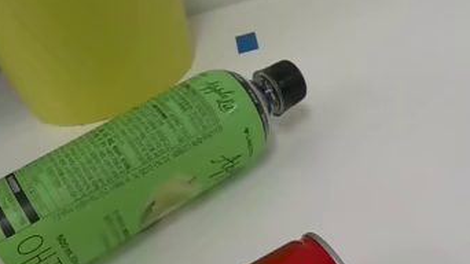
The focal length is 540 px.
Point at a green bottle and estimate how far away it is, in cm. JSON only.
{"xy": [58, 215], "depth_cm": 27.1}
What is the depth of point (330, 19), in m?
0.492
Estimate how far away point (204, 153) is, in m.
0.303
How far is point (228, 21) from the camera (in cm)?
54.1
